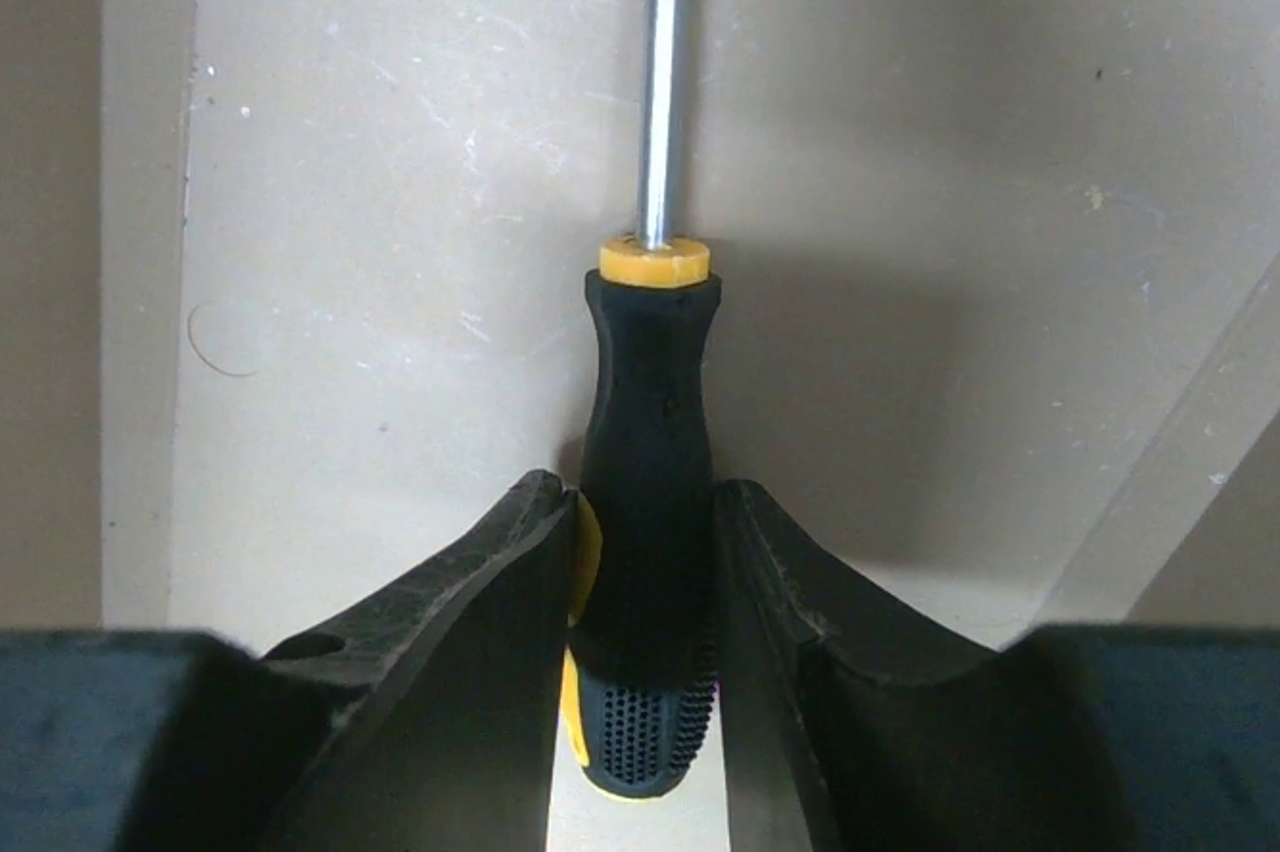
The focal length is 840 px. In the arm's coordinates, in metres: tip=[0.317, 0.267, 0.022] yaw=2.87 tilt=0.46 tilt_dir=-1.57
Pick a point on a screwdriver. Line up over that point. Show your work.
Screwdriver: pixel (638, 670)
Going straight down, the gripper lands at: (640, 492)
Offset right in the picture ~ 0.002 m
Offset up in the picture ~ -0.020 m
Picture right, in the arm's axes = (cos(yaw), sin(yaw)) = (cos(2.87), sin(2.87)) = (-0.963, 0.268)
Picture up, in the arm's axes = (-sin(yaw), cos(yaw)) = (-0.268, -0.963)
Move = offset right * picture right + offset up * picture up = 0.002 * (-0.963, 0.268) + (-0.020) * (-0.268, -0.963) = (0.003, 0.020) m
Goal = tip + move = (0.317, 0.267) + (0.003, 0.020) = (0.320, 0.287) m
Distance to move = sqrt(0.003**2 + 0.020**2) = 0.02022 m
Already lined up (within 0.02 m)? 0.02022 >= 0.02, so no
